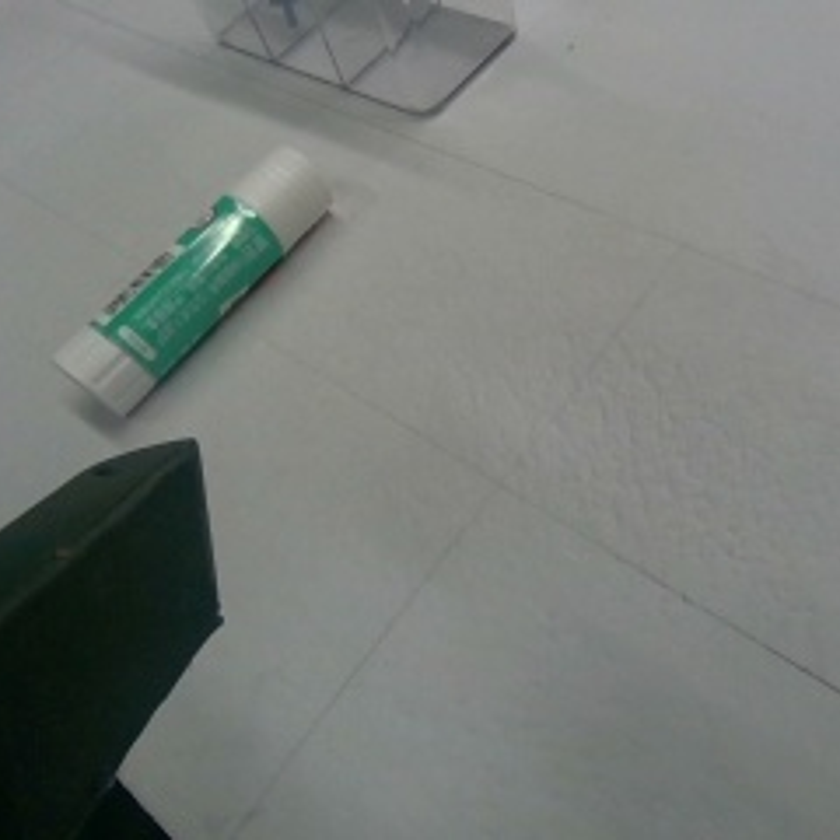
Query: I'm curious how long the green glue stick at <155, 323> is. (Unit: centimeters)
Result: I'd put the green glue stick at <155, 323> at 9 centimeters.
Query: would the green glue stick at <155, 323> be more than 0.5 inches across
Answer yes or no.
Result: Yes.
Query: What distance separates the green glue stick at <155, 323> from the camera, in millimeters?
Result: Roughly 218 millimeters.
